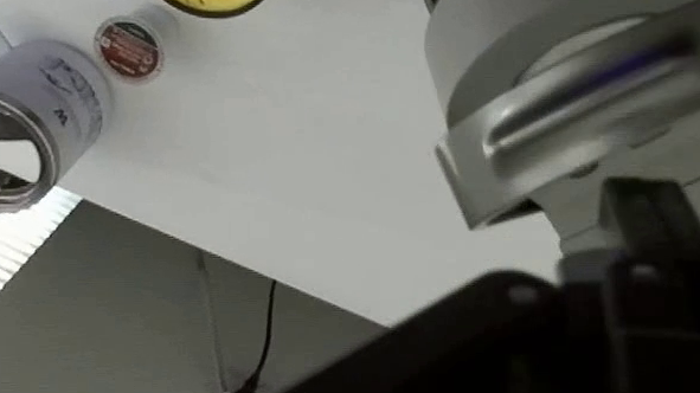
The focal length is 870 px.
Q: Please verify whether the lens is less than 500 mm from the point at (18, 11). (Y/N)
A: N
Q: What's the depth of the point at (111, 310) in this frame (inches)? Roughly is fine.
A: 45 in
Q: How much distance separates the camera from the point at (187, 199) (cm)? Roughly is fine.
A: 73 cm
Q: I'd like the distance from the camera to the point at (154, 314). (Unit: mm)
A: 1167 mm
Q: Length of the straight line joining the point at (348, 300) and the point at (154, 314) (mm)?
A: 478 mm
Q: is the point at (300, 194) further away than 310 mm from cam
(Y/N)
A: Y
